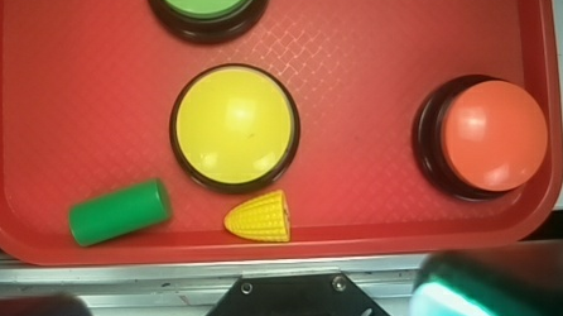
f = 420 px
> Which side of the orange button at (494,134) needs a block so the yellow button at (235,127) can't slide sideways into it, left or right, from the camera's view?
Left.
> Which way should a virtual pan shift the view, left or right, so that the tray at (29,49) drifts toward the centre?
Left.
> If this photo were printed on clear film and viewed from the front, would the orange button at (494,134) be on the left or right of the yellow button at (235,127)?
Right.
